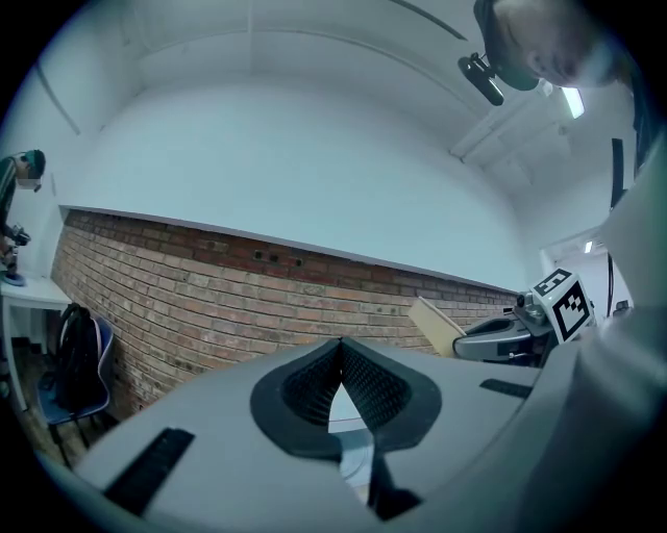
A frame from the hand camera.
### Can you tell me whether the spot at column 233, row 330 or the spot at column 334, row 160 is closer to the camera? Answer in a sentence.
The closer one is the spot at column 233, row 330.

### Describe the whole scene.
A fisheye view from a gripper with dark, textured fingers shows a room with white upper walls and a band of red-brown brick below. On the left, a person stands by a white table near a blue chair holding a black bag, and another person leans in at the upper right. A device with black-and-white square markers sits on the right.

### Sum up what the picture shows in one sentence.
A gripper's wide-angle camera looks out over a room with a partly brick wall, two people, a chair with a bag on it, and a device bearing square printed markers.

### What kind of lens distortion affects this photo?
It has a strong fisheye effect, with curved lines and dark corners.

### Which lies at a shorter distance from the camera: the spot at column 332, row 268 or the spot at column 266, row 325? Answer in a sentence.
The nearer one is the spot at column 266, row 325.

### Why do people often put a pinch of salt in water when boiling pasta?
Salt seasons the pasta as it absorbs the water.

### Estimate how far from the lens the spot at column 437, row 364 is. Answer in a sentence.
I'd estimate 6.5 cm.

